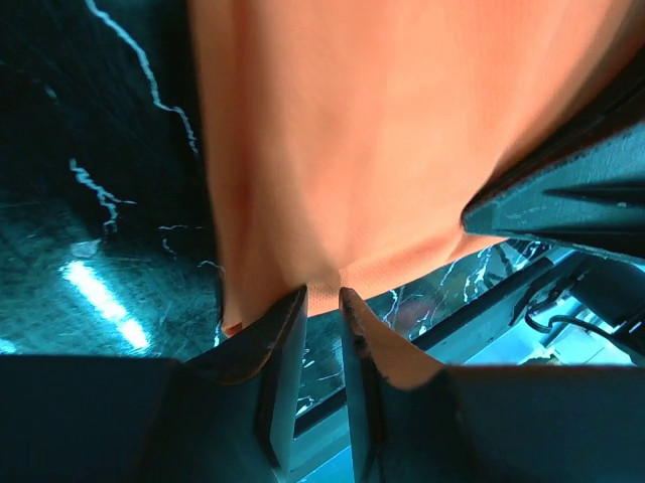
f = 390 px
Question: Do you have the orange hem in sight? (yes/no)
Answer: Yes.

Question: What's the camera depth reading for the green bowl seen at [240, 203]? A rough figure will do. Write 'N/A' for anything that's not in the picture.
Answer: N/A

